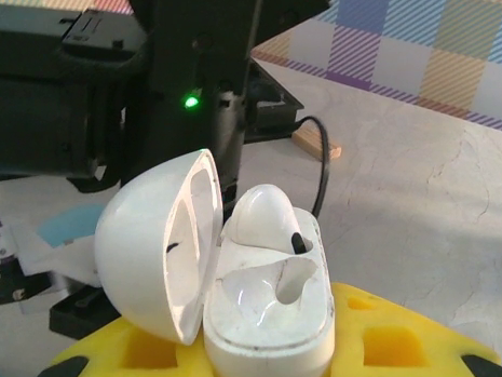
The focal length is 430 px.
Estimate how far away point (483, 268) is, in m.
0.384
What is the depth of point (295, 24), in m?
0.153
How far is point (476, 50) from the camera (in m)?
0.673
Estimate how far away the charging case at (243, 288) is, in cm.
6.5
